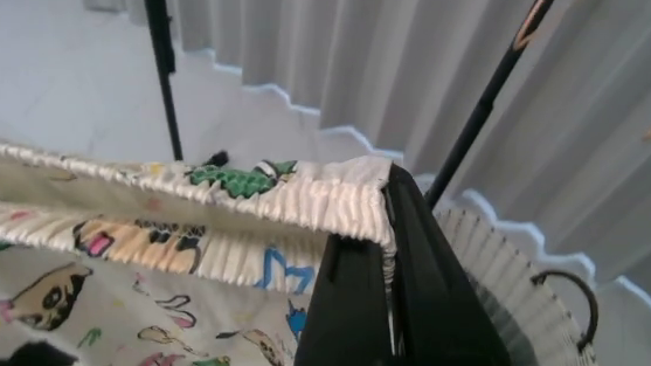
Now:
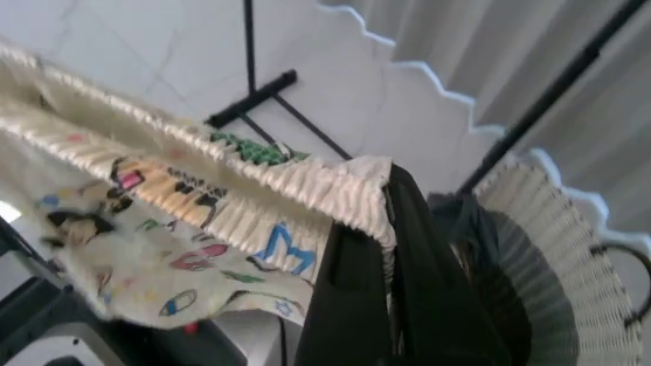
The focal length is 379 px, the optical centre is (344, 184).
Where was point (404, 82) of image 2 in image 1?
[335, 147]
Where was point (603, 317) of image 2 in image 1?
[558, 345]
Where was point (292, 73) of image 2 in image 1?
[223, 154]
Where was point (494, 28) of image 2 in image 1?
[407, 89]
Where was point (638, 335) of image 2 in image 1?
[592, 357]
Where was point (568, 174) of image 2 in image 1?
[501, 209]
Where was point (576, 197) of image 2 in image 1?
[513, 229]
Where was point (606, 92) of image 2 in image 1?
[513, 132]
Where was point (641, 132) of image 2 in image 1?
[551, 162]
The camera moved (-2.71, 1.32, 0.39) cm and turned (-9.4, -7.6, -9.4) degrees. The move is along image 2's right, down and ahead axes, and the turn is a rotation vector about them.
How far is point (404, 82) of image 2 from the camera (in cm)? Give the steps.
Match in image 1: (335, 147)
Lens distortion: small
With the camera's turn undone = (335, 147) rotated by (9.4, 7.6, 9.4) degrees = (397, 86)
Disparity in x = 397 - 404 = -7 px, too small to triangulate
Depth by eye: about 146.8 cm
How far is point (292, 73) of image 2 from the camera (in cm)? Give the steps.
Match in image 1: (223, 154)
Lens distortion: small
With the camera's turn undone = (223, 154) rotated by (9.4, 7.6, 9.4) degrees = (285, 77)
Disparity in x = 285 - 292 = -7 px, too small to triangulate
Depth by eye: about 133.8 cm
